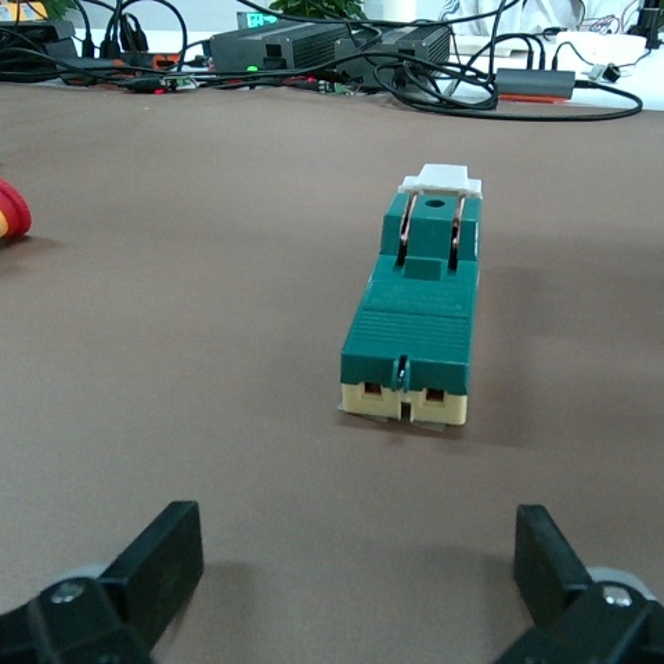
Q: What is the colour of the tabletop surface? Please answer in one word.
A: Brown
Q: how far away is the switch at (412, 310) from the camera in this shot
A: roughly 201 mm
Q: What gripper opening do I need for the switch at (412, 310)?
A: roughly 44 mm
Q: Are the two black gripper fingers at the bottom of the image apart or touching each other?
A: The two gripper fingers are apart.
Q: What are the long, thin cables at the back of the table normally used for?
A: Carrying power or data
